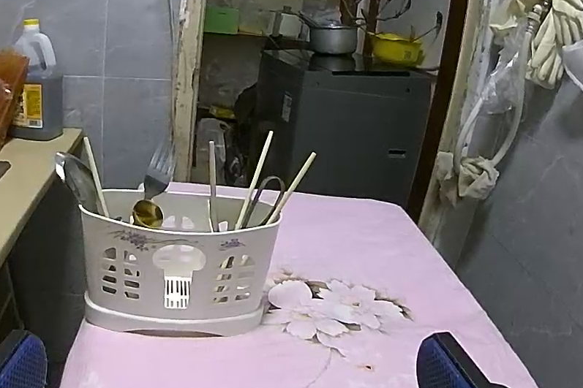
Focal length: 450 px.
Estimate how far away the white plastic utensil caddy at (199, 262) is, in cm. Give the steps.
True size ~ 17.4 cm
Edge pixels: (85, 258), (269, 266)
Apparent size = sqrt((269 - 85)**2 + (266 - 258)**2) = 184 px
Depth = focal length * true size / apparent size = 450 * 17.4 / 184 = 42.6 cm
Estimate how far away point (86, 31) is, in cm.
87.2
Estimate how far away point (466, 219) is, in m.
1.166
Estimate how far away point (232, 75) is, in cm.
212.5
